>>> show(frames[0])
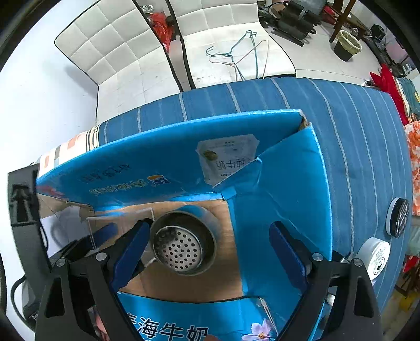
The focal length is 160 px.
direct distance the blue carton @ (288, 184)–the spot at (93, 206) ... 0.254 meters.
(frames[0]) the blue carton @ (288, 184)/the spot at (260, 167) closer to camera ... The blue carton @ (288, 184).
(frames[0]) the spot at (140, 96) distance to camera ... 0.557 meters.
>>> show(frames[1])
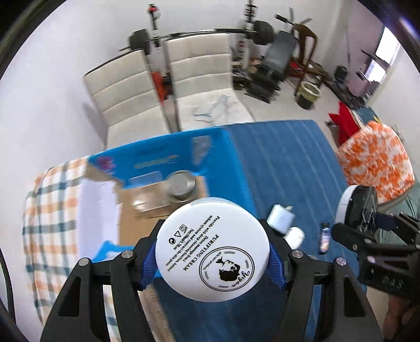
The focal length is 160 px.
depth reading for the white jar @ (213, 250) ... 0.078 meters.
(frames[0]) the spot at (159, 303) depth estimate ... 0.183 meters.
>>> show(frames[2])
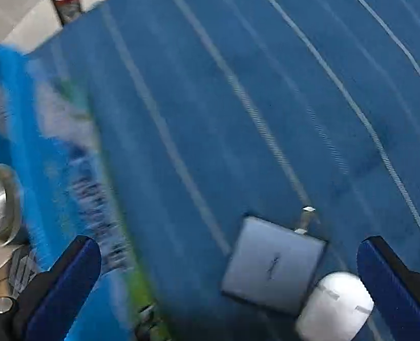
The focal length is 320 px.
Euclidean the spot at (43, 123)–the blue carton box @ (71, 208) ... 0.057 meters.
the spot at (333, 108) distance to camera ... 0.213 meters.
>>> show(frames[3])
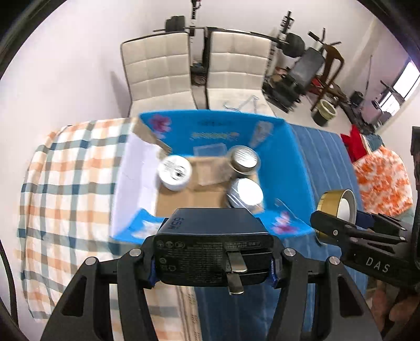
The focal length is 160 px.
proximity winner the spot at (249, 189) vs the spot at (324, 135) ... The spot at (249, 189).
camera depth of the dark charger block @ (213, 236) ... 0.068 meters.
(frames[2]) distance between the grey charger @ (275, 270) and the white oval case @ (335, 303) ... 0.048 meters.
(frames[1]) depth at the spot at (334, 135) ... 1.361 meters.
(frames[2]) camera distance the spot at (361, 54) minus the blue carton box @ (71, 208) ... 0.035 meters.
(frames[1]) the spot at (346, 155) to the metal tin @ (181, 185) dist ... 0.836 meters.
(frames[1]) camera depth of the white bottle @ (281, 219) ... 0.319 meters.
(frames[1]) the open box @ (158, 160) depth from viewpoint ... 0.342 meters.
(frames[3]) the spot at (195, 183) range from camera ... 0.359 meters.
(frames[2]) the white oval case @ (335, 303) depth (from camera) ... 0.181 meters.
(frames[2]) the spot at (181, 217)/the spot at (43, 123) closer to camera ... The spot at (43, 123).
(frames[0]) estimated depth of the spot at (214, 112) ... 0.188 meters.
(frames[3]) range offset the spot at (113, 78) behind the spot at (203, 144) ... 0.426 meters.
